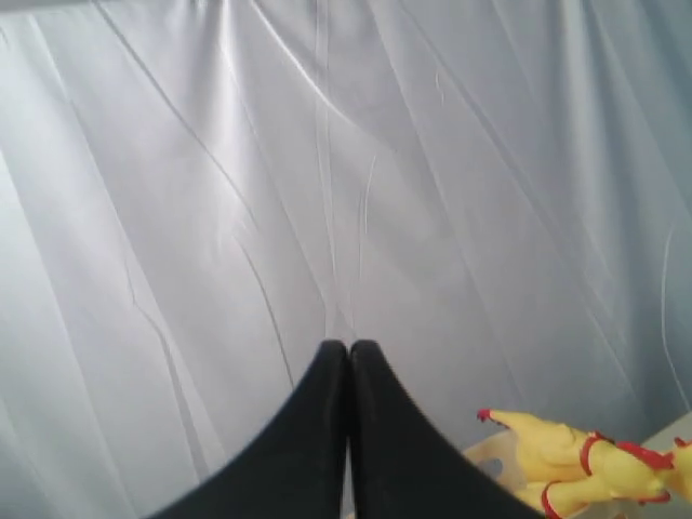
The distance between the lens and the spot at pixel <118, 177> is 82.6 centimetres.
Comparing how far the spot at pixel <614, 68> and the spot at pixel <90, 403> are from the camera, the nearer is the spot at pixel <90, 403>.
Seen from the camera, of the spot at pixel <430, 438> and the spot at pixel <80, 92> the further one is the spot at pixel <80, 92>.
